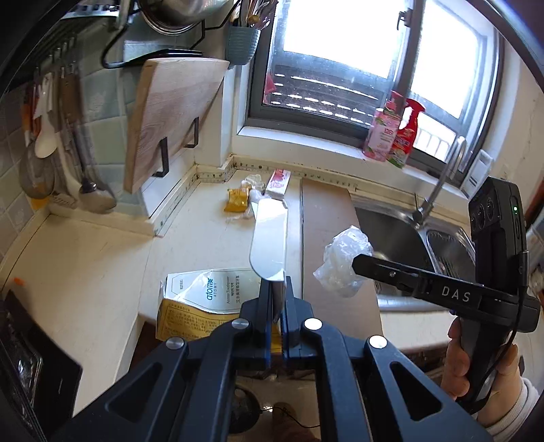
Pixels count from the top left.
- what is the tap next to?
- the dark sink
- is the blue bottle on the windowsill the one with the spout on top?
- there's no blue bottle there, the bottles on the windowsill are red and pink.
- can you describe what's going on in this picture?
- a black gripper is held over a pale kitchen counter with a few crumpled and wrapped bits on it. there's a dark sink with a tap on the right and a bright window behind. utensils and a wooden board are over on the left side.
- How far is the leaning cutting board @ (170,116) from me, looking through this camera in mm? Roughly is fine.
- 288 millimeters from the camera.
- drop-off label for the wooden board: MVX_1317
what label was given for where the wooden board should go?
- MVX_1317
